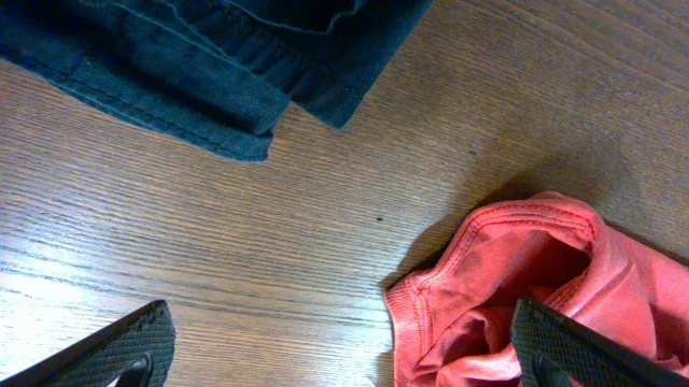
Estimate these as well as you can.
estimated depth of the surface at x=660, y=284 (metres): 0.195
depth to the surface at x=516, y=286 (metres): 0.180
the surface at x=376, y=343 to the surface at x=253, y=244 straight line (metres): 0.094
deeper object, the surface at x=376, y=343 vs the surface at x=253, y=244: surface at x=376, y=343
